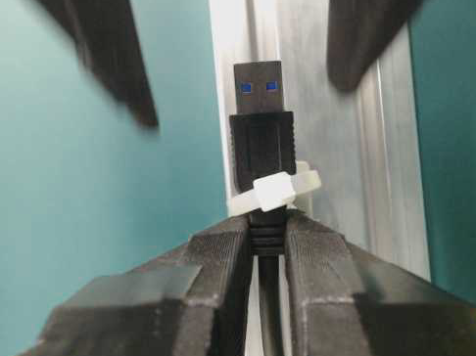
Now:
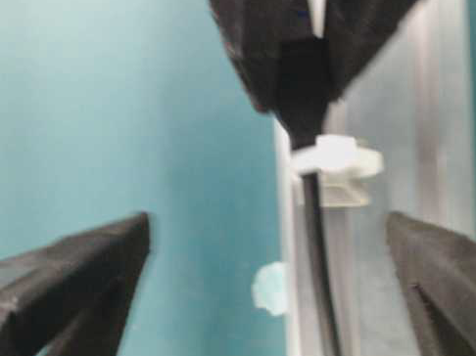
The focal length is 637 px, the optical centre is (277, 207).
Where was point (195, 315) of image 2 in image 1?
hidden
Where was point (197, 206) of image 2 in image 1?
[144, 233]
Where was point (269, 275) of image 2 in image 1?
hidden
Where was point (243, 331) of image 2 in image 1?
hidden
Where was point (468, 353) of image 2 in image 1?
on the gripper
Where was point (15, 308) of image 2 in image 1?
on the gripper
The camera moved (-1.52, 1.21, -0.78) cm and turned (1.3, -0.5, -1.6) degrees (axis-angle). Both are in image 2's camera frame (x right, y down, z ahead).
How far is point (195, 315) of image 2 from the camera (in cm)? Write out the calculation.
Same point in image 1: hidden, so can't triangulate
Estimated depth: about 21.7 cm
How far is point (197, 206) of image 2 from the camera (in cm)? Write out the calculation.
Same point in image 1: (144, 233)
Lens distortion: small
With the camera's turn undone = (144, 233) rotated by (-1.3, 0.5, 1.6) degrees = (149, 244)
Parallax in x = 149 - 197 = -48 px
Pixels from centre = 149 - 277 = -128 px
Depth = (focal length * move right - pixels from centre * move ahead) / parallax = (637 * (-1.52) - (-128) * (-0.78)) / (-48) = (-968.24 - 99.84) / (-48) = -1068.08 / (-48) = 22.3 cm
